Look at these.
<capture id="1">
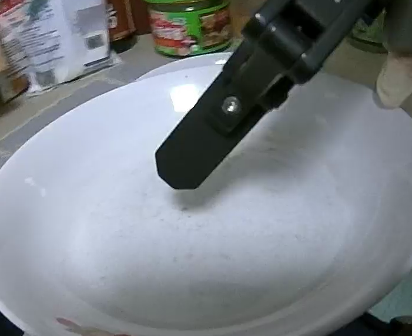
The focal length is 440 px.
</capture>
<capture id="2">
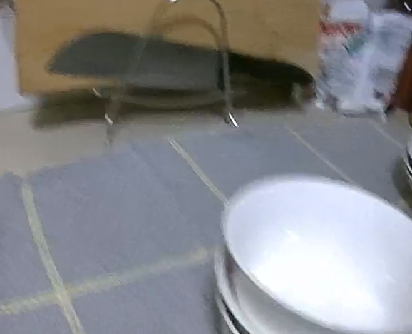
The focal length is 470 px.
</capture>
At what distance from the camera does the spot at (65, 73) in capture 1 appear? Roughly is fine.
About 461mm
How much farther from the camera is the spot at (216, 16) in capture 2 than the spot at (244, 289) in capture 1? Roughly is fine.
324mm
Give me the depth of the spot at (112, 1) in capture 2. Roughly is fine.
About 410mm
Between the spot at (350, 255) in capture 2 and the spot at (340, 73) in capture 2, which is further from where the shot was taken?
The spot at (340, 73) in capture 2
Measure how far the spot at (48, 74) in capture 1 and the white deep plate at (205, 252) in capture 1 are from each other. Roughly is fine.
About 364mm
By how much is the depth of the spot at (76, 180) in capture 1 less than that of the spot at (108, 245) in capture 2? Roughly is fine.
125mm
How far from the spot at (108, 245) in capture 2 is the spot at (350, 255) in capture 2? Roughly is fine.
About 165mm
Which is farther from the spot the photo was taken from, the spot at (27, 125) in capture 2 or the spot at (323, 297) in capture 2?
The spot at (27, 125) in capture 2
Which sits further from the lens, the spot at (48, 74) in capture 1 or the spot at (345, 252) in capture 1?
The spot at (48, 74) in capture 1
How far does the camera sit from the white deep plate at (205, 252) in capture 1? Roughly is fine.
About 166mm
